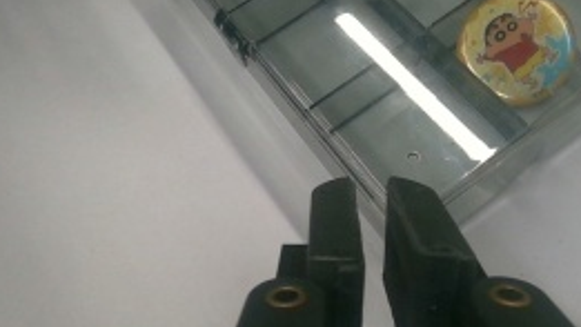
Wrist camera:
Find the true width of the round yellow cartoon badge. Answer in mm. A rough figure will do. 42 mm.
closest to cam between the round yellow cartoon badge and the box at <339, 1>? The round yellow cartoon badge.
